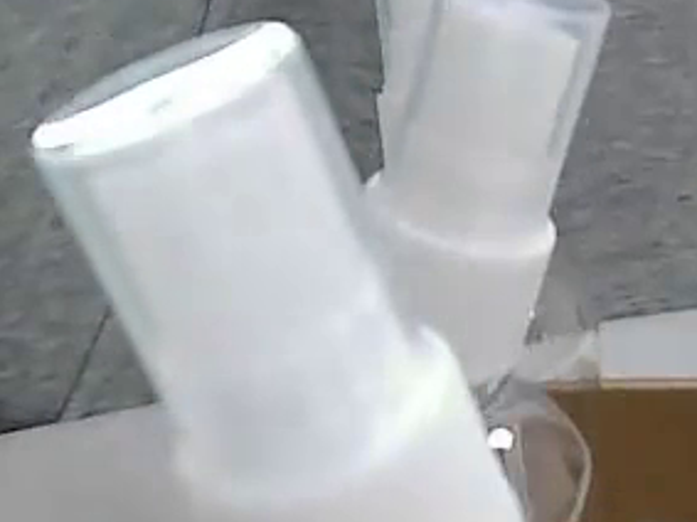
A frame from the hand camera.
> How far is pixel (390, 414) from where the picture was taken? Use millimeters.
It's about 91 mm away.
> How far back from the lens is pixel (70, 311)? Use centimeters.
Close to 31.6 cm.
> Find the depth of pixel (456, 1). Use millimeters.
Approximately 134 mm.
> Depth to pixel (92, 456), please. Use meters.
I'd say 0.308 m.
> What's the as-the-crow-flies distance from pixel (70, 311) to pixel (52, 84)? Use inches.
approx 2.5 in
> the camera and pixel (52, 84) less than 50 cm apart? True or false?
true
